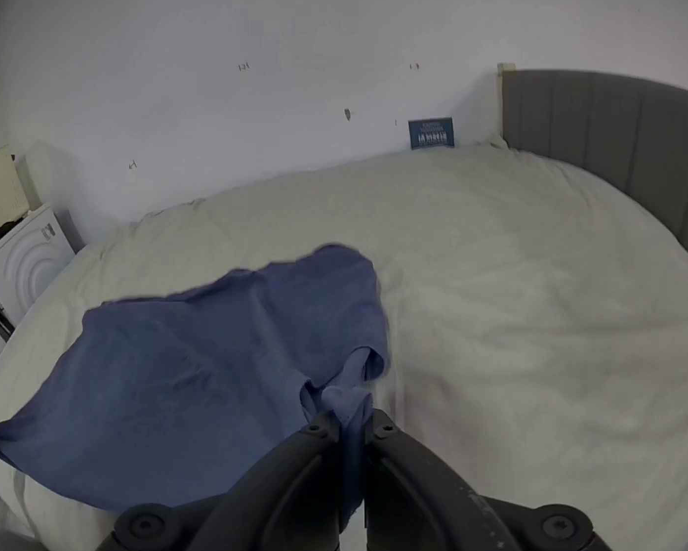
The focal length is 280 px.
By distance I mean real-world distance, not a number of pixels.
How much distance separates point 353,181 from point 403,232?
343 millimetres

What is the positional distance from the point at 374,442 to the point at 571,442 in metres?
0.211

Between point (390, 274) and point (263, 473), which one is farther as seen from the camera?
point (390, 274)

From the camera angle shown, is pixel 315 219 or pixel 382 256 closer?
pixel 382 256

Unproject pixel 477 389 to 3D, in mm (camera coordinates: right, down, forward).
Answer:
(120, 102, 221)

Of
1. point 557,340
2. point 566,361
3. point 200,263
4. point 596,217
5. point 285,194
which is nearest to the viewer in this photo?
point 566,361

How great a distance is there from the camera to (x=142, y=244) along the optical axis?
2.430 ft

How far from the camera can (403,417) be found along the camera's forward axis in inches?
8.58

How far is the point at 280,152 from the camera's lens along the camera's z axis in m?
1.020

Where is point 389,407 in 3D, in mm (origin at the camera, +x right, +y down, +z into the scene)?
(40, 117, 229)

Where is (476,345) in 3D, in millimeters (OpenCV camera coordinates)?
(133, 70, 256)

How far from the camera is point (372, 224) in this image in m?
0.500

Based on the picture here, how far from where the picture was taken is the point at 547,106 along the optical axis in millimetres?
555

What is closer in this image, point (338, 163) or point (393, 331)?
point (393, 331)

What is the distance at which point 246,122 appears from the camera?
94.6cm

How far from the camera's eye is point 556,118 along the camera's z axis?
1.750 feet

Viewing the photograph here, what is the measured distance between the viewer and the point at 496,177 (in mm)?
579

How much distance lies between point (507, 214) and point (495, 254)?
0.135 metres

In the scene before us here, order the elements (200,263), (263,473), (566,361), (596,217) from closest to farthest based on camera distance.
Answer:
1. (263,473)
2. (566,361)
3. (596,217)
4. (200,263)

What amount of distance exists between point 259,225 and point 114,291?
39.6cm

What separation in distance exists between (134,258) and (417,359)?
797 mm

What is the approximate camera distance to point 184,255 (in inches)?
22.81

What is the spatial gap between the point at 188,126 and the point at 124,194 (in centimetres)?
49.6
